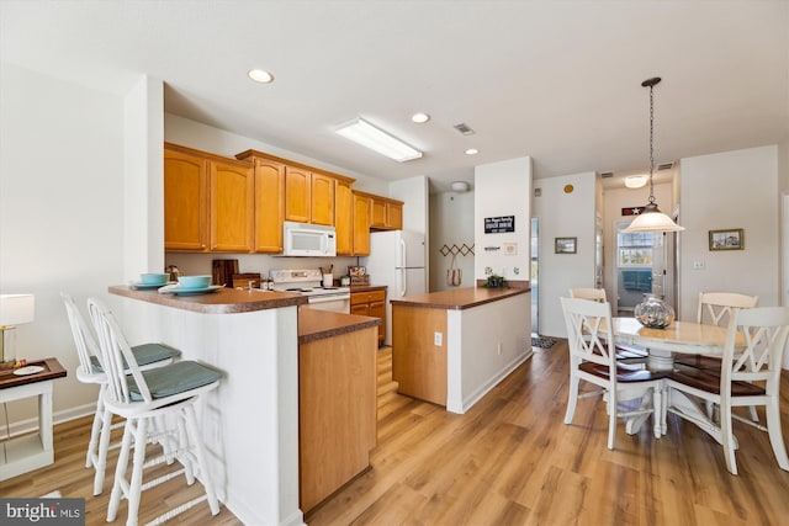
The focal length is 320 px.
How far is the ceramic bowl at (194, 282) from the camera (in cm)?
156.3
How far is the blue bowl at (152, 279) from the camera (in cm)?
185.8
